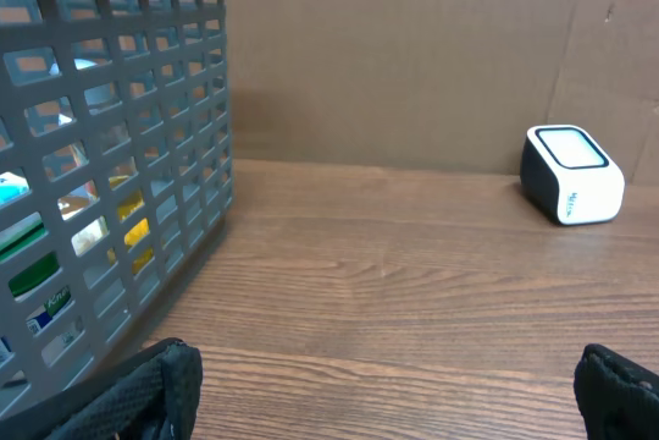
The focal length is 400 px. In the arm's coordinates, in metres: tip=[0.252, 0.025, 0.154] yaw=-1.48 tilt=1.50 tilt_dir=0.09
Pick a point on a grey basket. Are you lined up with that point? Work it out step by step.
Grey basket: at (151, 43)
Spot straight below the gripper: below the image
Error right in the image: about -0.150 m
Error up in the image: about 0.204 m
Image right, in the arm's axes = (cos(yaw), sin(yaw)) = (cos(-1.48), sin(-1.48)) = (0.091, -0.996)
Image up, in the arm's axes = (-sin(yaw), cos(yaw)) = (0.996, 0.091)
Move = error right * image right + error up * image up = -0.150 * (0.091, -0.996) + 0.204 * (0.996, 0.091) = (0.190, 0.168) m
Target = tip + move = (0.252, 0.025) + (0.190, 0.168) = (0.442, 0.193) m
Length of the move = sqrt(0.190^2 + 0.168^2) = 0.254 m
Lined up (within 0.02 m)? 0.254 >= 0.02, so no
